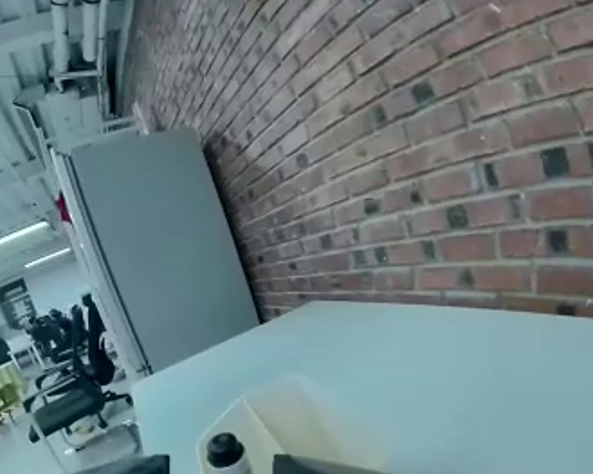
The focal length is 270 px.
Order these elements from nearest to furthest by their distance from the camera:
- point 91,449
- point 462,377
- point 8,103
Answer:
point 462,377 < point 91,449 < point 8,103

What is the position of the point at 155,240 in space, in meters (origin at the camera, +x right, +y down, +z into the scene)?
(-0.470, -0.007, 0.858)

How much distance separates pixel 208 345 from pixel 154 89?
4.591ft

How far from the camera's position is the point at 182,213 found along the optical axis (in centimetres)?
93.6

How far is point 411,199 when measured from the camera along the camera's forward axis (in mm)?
575

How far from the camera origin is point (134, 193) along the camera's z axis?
0.844 metres

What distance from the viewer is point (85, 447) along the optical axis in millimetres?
1122

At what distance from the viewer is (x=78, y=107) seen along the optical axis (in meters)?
1.778

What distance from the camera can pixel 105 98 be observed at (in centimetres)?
186.2

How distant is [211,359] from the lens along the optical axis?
544mm

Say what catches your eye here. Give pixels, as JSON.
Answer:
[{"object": "pen holder", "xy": [321, 428]}]

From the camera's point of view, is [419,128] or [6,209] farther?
[6,209]

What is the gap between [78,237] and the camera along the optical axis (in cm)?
73.3

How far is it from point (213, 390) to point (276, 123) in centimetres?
71.6

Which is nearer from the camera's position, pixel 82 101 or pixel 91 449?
pixel 91 449

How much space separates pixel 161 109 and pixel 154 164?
27.43 inches

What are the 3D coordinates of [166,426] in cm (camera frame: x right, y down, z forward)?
(-18.4, 27.9, 30.6)

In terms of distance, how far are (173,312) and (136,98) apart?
1602 mm
